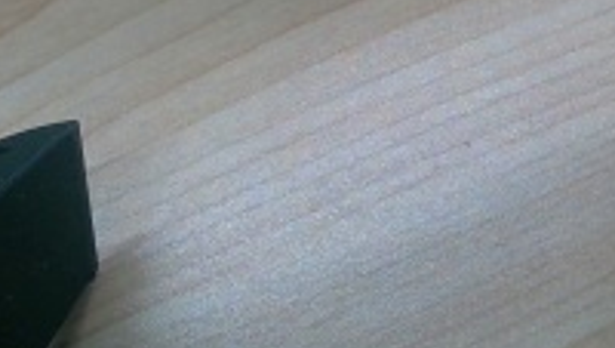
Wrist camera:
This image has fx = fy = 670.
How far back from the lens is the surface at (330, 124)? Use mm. I'd estimate 142 mm.
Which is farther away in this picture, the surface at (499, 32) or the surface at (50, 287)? The surface at (499, 32) is the farther one.
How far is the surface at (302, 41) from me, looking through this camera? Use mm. Maybe 149 mm.
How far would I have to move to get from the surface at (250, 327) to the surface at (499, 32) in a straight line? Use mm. Roughly 87 mm.
